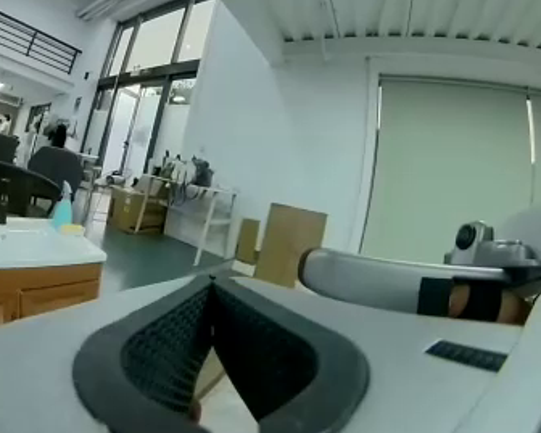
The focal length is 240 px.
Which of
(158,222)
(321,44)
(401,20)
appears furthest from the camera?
(158,222)

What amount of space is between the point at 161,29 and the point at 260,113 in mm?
3423

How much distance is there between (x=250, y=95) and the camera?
109.74 inches

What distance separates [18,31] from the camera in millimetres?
2550

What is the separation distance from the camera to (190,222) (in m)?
2.85

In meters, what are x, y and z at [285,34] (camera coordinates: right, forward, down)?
(0.281, 2.368, -2.072)

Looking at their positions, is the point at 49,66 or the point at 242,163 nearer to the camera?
the point at 242,163

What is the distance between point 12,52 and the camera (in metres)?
2.60

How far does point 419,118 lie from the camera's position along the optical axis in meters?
2.33

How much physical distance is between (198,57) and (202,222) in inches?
110.20

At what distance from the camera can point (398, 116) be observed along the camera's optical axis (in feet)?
7.85

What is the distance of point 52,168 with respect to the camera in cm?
131.4

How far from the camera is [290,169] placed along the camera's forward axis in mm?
2677

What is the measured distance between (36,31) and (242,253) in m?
6.92

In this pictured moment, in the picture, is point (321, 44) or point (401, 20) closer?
point (401, 20)

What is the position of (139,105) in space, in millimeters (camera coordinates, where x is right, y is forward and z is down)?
(-2469, 3841, -2082)

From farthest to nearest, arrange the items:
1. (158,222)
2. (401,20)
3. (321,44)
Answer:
(158,222) → (321,44) → (401,20)

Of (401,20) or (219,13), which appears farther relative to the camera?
(219,13)

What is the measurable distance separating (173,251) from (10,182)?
71.34 inches

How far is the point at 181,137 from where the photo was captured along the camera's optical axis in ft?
11.44

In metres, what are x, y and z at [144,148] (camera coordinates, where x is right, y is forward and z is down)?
(-2.211, 3.775, -1.146)

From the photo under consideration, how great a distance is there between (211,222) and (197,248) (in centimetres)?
62.4

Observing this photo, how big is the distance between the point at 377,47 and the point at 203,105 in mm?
2277
